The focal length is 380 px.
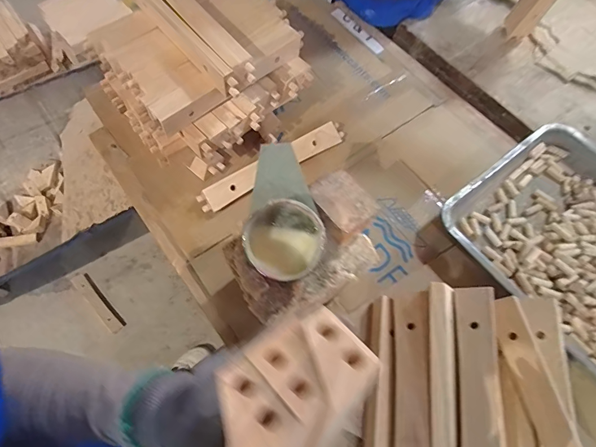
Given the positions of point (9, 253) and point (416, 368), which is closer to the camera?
point (416, 368)

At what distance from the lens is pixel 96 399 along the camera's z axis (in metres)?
0.255

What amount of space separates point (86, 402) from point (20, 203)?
125.6 cm

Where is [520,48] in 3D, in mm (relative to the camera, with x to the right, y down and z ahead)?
(427, -340, 769)

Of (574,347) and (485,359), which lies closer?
(485,359)

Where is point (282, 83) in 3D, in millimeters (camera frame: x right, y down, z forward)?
(-26, -216, 575)

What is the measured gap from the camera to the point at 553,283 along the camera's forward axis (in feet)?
1.907

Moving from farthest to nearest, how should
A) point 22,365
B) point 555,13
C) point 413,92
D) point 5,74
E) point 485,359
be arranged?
point 5,74 → point 555,13 → point 413,92 → point 485,359 → point 22,365

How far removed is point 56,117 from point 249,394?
56.03 inches

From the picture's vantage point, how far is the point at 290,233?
0.415 m

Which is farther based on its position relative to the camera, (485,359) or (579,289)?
(579,289)

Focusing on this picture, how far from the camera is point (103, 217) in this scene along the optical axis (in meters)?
1.027

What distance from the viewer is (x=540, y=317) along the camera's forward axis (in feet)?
1.663

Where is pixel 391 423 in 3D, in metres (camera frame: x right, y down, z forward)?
(0.109, 0.238, 0.470)

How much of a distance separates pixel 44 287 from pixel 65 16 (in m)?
0.924

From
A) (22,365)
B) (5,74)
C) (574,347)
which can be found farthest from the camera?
(5,74)

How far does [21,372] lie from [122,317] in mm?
1065

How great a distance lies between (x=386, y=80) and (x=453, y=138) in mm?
165

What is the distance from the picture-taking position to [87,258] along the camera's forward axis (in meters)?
1.301

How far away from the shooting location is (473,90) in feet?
2.437

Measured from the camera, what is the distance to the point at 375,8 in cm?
79.1

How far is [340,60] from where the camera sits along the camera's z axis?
0.740 metres

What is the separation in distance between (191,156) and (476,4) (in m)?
0.683
